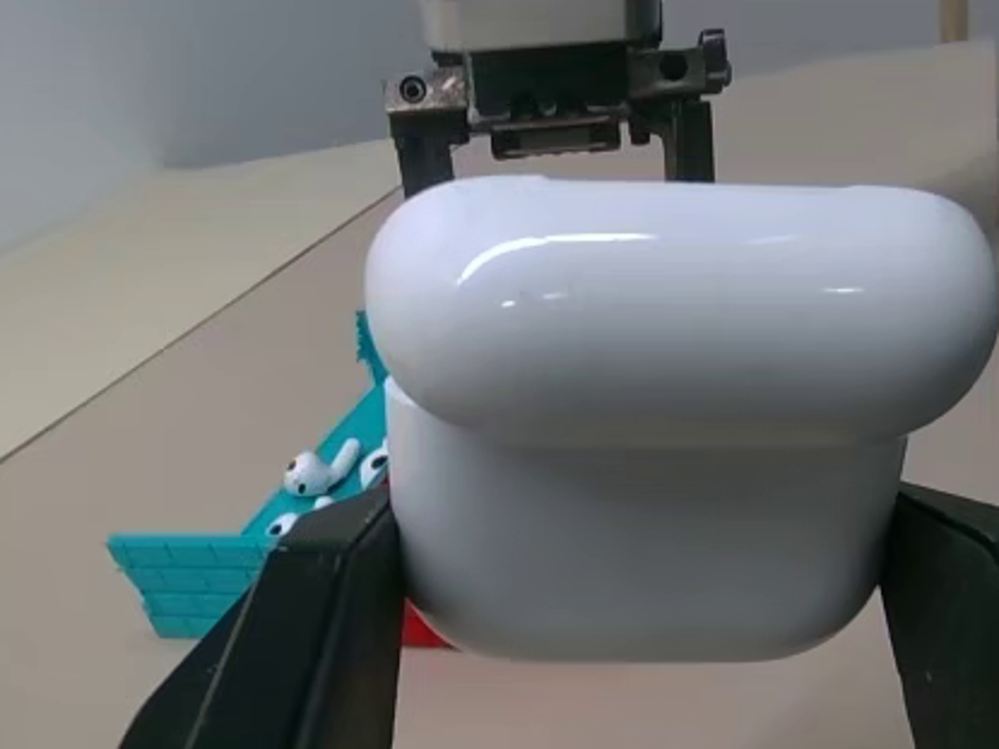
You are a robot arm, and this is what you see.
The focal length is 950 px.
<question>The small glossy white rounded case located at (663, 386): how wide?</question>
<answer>Just about 45 mm.</answer>
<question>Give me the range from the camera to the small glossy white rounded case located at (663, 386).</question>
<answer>The small glossy white rounded case located at (663, 386) sits about 70 mm away.</answer>
